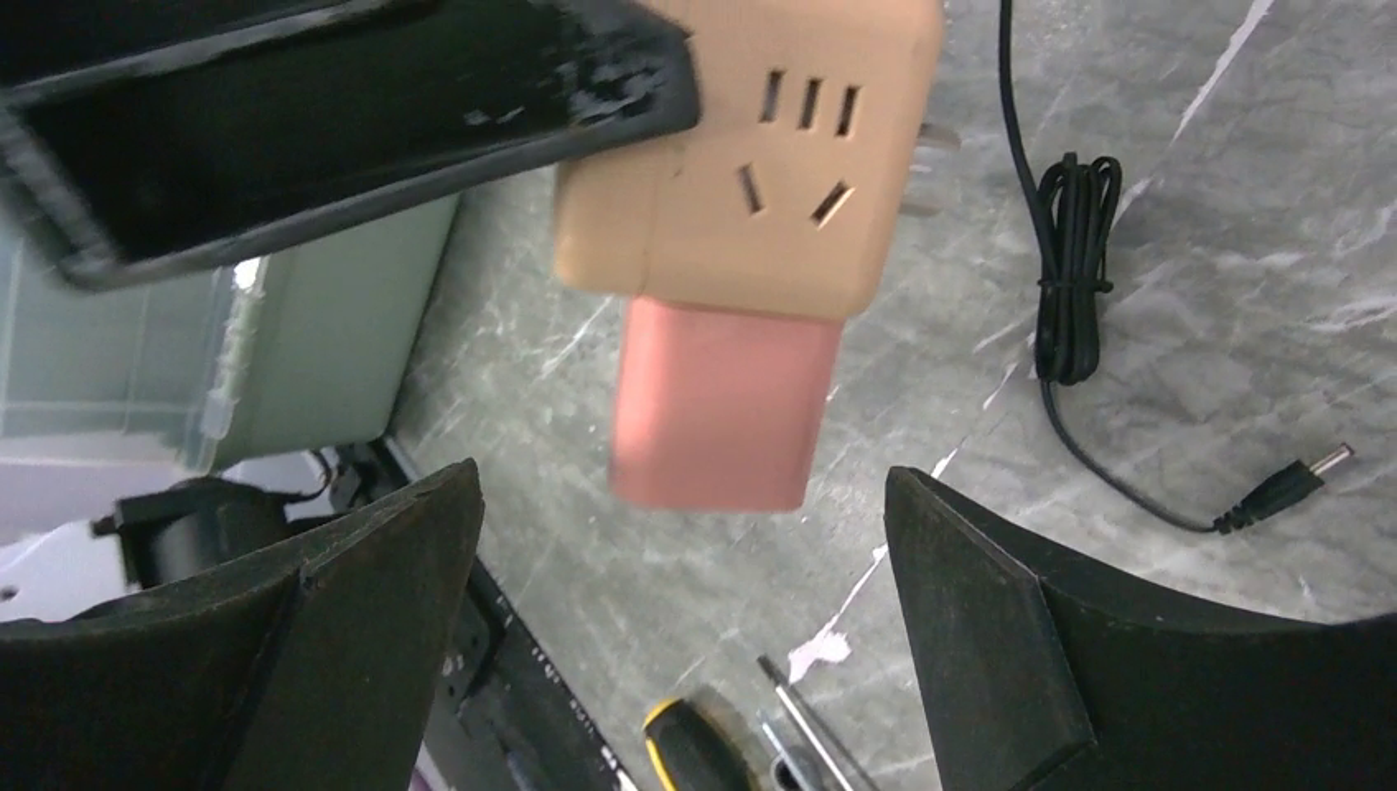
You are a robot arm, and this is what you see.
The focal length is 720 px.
Prompt: I'm curious how wide the pink plug is. Give it in inches.
Response: About 1.5 inches across.

Prompt: Depth to the pink plug, please. Give it in inches.
Response: 5.2 inches, roughly.

